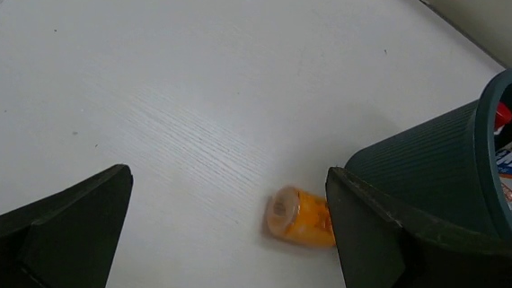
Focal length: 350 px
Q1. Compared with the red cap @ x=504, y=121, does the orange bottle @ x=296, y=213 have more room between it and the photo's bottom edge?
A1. No.

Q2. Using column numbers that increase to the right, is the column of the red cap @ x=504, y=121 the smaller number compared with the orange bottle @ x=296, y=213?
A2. No.

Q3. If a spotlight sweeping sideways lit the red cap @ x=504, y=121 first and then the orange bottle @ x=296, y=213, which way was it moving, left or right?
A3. Left.

